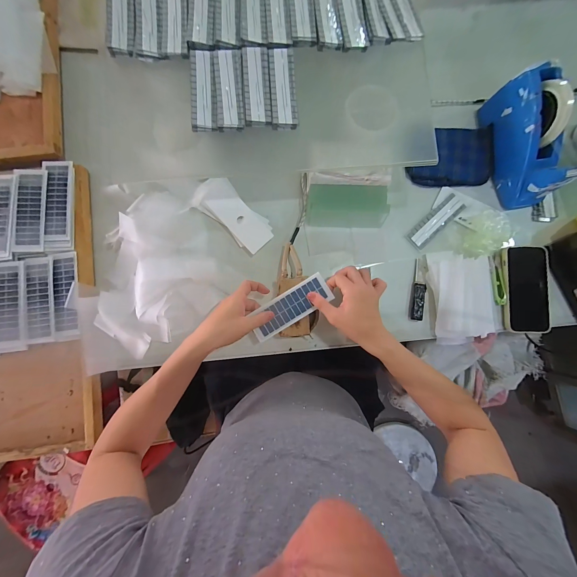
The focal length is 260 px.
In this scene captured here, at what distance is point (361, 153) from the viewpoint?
0.438 metres

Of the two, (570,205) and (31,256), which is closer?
(31,256)

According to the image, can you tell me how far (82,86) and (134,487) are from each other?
0.780 meters

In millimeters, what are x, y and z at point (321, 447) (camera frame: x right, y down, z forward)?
(35, 173, 277)

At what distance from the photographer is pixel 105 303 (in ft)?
1.418

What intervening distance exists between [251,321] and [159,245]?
8.21 inches

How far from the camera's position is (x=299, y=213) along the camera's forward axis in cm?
49.5

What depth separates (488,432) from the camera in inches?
14.10

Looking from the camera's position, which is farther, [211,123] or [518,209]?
[518,209]

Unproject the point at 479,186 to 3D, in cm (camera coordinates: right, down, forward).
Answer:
(38.5, -20.5, 51.7)

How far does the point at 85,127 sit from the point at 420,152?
717 millimetres

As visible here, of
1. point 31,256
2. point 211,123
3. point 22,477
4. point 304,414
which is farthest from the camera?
point 22,477

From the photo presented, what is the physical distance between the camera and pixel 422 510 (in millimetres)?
223

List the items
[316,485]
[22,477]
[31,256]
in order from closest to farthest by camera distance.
[316,485] < [31,256] < [22,477]

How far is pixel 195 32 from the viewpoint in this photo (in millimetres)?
415

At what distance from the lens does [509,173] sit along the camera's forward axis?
48.1 cm

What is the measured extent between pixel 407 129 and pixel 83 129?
690mm

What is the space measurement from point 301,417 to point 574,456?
5.320 feet

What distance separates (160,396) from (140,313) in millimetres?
149

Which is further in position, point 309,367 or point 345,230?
point 309,367

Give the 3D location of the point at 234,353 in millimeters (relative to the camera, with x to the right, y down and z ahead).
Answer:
(-101, 122, 475)

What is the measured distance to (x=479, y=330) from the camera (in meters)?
0.450

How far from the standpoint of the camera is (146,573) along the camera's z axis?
0.181m
